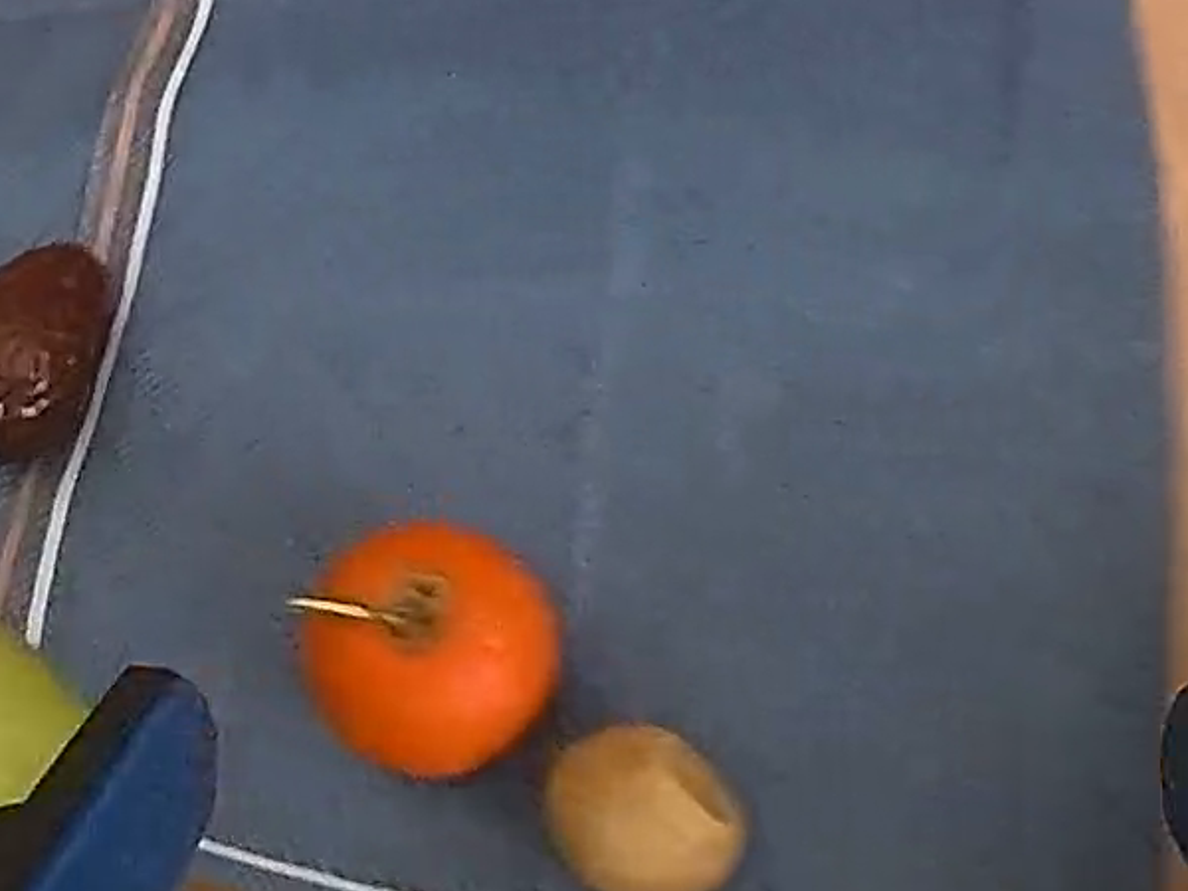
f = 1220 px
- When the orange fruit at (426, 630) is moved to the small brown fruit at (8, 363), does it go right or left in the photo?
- left
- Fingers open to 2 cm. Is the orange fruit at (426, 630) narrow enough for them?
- no
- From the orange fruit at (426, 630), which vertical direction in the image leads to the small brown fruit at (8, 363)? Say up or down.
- up
